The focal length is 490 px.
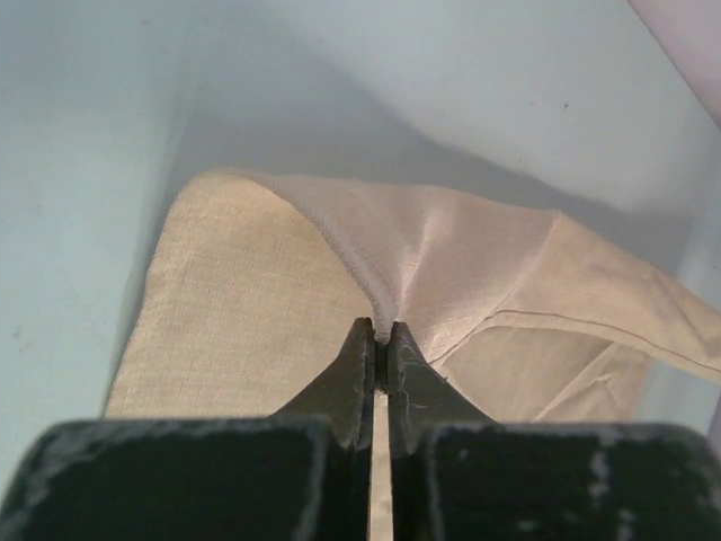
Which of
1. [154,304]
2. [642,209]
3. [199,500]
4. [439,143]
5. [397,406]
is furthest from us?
[642,209]

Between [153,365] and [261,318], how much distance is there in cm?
4.4

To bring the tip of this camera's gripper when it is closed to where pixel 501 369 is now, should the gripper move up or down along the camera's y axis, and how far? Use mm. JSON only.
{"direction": "down", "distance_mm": 48}

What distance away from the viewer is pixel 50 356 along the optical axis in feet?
0.538

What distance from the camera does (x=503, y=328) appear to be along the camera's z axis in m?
0.307

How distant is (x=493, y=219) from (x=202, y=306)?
0.451 feet

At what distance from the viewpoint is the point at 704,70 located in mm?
382

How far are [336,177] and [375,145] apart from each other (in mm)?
25

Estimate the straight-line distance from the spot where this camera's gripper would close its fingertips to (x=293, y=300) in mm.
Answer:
71

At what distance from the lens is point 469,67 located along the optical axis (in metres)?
0.241

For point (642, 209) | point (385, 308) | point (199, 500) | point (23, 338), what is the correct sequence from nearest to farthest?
1. point (199, 500)
2. point (385, 308)
3. point (23, 338)
4. point (642, 209)

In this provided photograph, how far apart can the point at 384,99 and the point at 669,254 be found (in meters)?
0.374

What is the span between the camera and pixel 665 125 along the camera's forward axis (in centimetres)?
38.2

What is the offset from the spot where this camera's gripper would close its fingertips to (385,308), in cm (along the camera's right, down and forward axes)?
(-0.1, -0.8, -1.2)

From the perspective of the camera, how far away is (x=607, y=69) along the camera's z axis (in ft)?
1.030

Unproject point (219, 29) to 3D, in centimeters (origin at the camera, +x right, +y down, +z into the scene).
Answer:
(-4.9, -8.3, 17.0)

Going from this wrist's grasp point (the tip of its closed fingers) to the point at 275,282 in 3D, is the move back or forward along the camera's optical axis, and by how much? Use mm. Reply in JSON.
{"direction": "forward", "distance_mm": 53}

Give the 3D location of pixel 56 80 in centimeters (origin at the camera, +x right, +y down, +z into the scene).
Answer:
(-9.0, -5.6, 14.8)

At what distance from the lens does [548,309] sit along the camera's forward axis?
0.903ft

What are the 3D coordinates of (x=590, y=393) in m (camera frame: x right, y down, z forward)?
(0.202, 0.108, 0.411)

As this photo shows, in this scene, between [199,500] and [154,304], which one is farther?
[154,304]

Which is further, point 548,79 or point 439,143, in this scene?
point 548,79

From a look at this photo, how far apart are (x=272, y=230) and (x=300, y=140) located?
3.8 cm

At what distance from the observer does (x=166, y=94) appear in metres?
0.166

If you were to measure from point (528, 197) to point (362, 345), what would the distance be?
21.6 centimetres

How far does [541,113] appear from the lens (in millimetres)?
283

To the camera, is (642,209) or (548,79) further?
(642,209)
